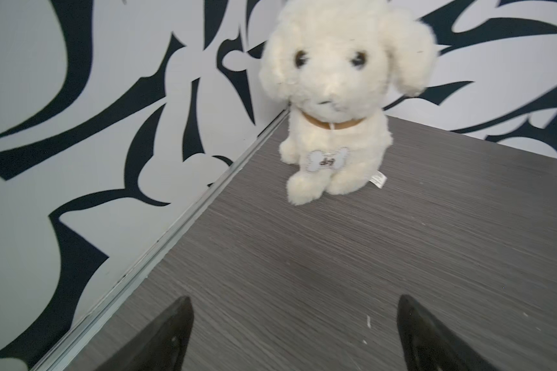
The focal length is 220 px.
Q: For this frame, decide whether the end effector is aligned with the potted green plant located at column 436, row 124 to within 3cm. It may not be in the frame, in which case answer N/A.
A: N/A
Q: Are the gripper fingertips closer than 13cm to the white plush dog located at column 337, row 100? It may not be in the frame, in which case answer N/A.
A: No.
